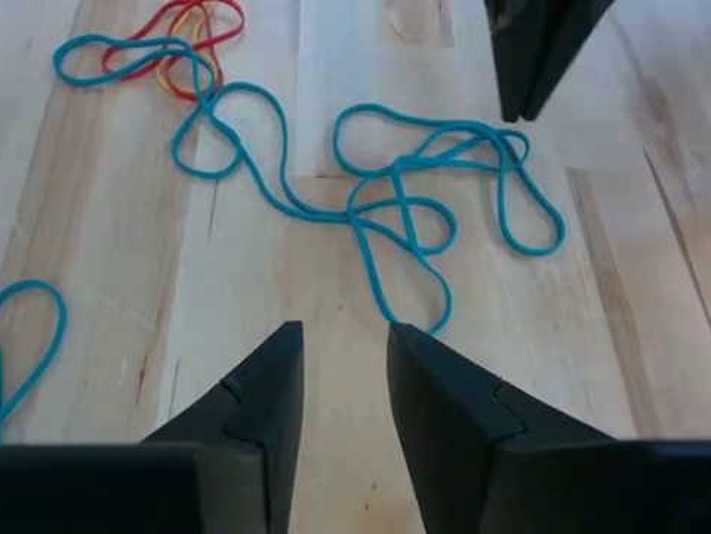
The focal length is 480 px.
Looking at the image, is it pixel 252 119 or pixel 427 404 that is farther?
pixel 252 119

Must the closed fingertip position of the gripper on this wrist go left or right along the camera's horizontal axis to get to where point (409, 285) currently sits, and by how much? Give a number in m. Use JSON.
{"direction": "right", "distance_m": 0.022}

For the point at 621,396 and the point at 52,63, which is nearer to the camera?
the point at 621,396

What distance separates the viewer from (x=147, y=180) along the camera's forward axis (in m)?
0.21

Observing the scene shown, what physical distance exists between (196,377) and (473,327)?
0.11 m

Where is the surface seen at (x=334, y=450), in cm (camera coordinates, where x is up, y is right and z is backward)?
(-6.4, -0.8, -17.0)

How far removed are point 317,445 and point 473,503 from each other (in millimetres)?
110

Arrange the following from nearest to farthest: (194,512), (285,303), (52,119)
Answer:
(194,512)
(285,303)
(52,119)

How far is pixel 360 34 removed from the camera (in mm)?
267

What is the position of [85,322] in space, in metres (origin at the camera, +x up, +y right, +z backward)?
(-0.021, -0.104, -0.177)

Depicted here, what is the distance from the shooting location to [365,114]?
24.1 cm

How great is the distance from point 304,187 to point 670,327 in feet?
0.54

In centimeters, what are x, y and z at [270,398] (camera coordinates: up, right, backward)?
(-1.9, -1.2, -6.9)

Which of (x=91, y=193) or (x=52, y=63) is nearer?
(x=91, y=193)

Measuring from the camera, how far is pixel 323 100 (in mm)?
242

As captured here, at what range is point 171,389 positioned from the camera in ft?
0.56

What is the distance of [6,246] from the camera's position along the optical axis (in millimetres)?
185

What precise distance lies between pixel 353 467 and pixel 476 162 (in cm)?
14.8

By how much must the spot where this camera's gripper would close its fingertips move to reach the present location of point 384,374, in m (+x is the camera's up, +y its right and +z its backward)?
(-0.023, 0.011, -0.075)

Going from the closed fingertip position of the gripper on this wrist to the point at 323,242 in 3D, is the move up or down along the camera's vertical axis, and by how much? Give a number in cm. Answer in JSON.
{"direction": "up", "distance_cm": 2.8}

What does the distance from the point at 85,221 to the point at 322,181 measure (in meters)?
0.10

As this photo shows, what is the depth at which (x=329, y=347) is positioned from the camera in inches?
7.34

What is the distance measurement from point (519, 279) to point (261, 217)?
4.45 inches

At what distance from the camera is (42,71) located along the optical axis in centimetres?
22.7

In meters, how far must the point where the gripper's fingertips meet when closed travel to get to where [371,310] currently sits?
0.09

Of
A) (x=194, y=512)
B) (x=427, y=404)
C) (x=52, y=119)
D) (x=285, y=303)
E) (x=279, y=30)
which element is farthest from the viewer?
(x=279, y=30)

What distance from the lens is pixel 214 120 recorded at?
0.737 feet
